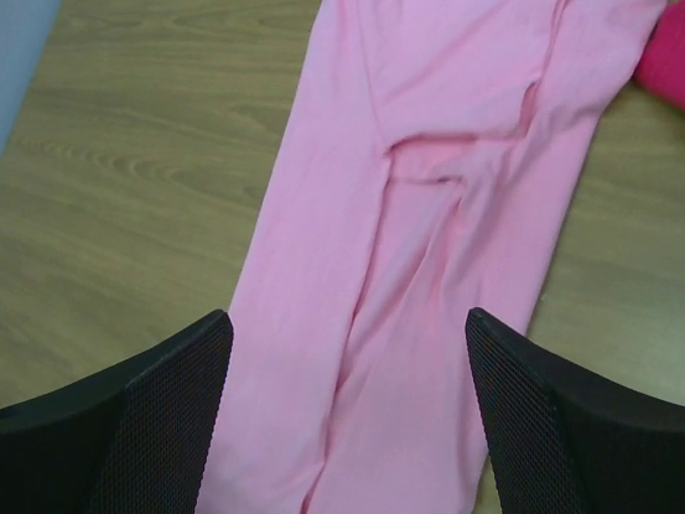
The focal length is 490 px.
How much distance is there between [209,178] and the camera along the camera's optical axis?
1.521 feet

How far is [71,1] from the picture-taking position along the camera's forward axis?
641 millimetres

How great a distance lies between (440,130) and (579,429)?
12.56 inches

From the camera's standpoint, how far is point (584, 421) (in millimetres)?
68

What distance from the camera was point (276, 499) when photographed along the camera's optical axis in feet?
1.192

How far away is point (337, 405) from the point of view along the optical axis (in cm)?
36.0

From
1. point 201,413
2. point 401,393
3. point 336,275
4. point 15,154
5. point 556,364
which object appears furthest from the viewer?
point 15,154

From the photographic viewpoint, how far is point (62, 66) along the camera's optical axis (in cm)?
61.9

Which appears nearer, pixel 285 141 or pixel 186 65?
pixel 285 141

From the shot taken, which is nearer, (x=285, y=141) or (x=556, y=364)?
(x=556, y=364)

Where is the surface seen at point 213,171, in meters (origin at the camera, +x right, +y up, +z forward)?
(-0.121, 0.081, 0.464)

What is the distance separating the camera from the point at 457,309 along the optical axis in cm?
33.3

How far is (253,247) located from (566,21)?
29.8 centimetres

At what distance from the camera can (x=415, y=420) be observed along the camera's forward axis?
0.331m

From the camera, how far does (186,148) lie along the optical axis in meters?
0.487

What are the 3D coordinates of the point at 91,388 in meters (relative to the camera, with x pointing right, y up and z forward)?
(-0.046, -0.024, 0.091)

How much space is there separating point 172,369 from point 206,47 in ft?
1.556

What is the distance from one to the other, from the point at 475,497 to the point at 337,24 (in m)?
0.393

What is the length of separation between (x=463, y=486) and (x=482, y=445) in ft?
0.094

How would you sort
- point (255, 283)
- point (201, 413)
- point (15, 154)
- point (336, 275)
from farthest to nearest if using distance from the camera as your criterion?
point (15, 154)
point (255, 283)
point (336, 275)
point (201, 413)

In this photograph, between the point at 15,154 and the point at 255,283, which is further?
the point at 15,154

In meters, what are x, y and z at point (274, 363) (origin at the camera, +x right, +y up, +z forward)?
(-0.054, -0.084, 0.388)

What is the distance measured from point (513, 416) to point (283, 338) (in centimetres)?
30.1
